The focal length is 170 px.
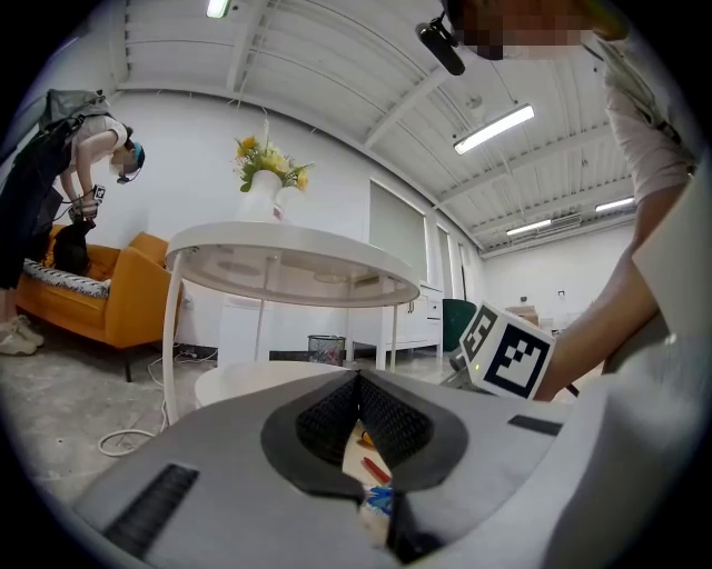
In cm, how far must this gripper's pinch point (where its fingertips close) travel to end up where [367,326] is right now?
132.8

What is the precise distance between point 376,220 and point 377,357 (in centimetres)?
178.0

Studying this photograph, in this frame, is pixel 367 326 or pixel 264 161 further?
pixel 367 326

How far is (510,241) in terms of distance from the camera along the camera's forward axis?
13.040ft

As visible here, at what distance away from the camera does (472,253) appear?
13.764 ft

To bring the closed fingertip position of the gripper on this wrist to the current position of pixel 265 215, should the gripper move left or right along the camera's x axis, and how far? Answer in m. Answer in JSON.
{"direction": "left", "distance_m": 0.211}

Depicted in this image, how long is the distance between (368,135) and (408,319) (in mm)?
2478

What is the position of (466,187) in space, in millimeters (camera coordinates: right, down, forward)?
(2042, -1810, 2542)

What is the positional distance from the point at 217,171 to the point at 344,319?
1.873m

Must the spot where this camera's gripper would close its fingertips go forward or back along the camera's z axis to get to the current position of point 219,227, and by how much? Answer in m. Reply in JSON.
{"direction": "forward", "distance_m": 0.031}

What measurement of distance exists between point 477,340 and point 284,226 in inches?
8.61

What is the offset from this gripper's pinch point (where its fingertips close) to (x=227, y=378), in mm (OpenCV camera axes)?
(-320, 175, 205)

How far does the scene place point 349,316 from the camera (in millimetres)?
1621

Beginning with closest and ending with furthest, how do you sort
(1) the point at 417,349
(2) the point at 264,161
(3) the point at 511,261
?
(2) the point at 264,161
(1) the point at 417,349
(3) the point at 511,261

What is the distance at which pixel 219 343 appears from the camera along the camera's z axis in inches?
30.00

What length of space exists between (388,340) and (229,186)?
192.0 cm

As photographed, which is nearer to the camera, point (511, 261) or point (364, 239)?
point (364, 239)

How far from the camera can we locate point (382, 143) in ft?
6.843

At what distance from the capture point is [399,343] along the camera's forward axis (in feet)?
4.366

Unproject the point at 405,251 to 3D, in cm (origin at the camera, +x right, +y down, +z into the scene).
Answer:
(75.5, -50.6, 252.4)

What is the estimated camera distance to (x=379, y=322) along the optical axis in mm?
1294

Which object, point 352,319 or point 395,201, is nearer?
point 352,319

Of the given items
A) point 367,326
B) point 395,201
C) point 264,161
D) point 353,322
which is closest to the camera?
point 264,161

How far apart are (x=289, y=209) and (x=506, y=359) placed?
175.3cm

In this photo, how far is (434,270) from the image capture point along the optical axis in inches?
113.56

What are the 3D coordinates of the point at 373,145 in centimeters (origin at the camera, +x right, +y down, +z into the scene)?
(24.9, -212.2, 211.7)

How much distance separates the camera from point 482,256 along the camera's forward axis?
4.510 meters
